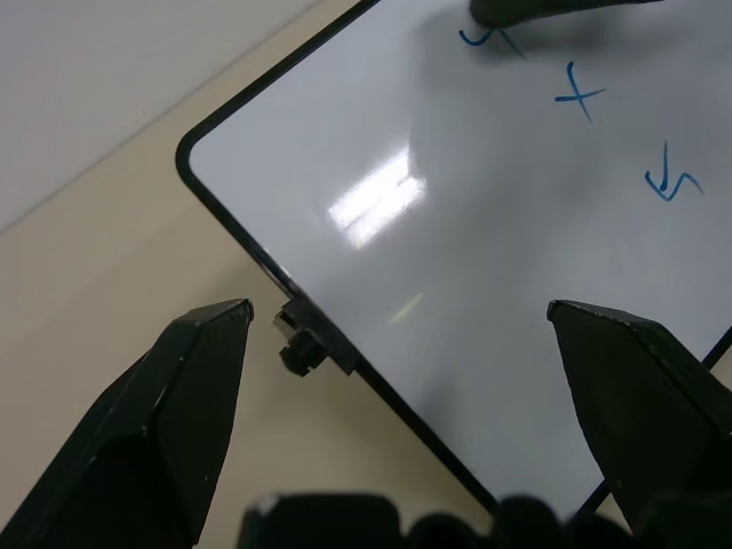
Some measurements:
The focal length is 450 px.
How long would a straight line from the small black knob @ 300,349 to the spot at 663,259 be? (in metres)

Best guess: 0.151 m.

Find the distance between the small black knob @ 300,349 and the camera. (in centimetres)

The depth is 13.6 cm.

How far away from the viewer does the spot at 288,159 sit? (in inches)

That's 6.4 in.

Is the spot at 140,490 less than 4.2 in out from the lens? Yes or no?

yes

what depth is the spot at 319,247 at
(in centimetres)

15.9 cm or so.

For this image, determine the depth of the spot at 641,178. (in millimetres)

Around 185 mm.

